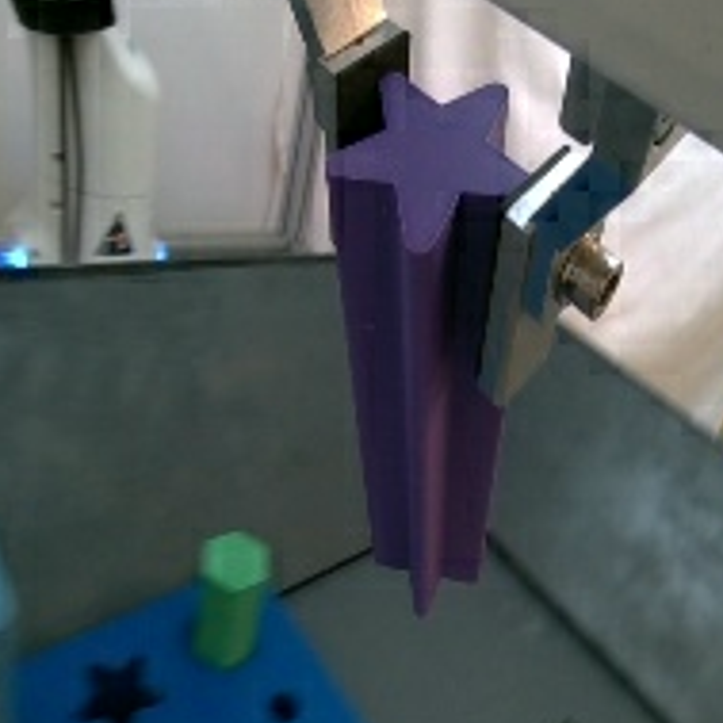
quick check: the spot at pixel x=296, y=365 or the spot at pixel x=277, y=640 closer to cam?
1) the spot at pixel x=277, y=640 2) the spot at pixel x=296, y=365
1
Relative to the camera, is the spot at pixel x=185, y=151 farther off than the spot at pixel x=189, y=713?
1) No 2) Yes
2
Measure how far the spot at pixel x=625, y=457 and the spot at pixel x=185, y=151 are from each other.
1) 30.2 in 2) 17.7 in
1
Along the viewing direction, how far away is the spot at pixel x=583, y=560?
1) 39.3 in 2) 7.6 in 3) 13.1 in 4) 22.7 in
4
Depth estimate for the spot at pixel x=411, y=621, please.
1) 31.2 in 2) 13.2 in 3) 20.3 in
3
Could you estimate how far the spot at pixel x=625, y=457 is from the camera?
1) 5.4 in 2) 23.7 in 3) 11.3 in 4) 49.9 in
2
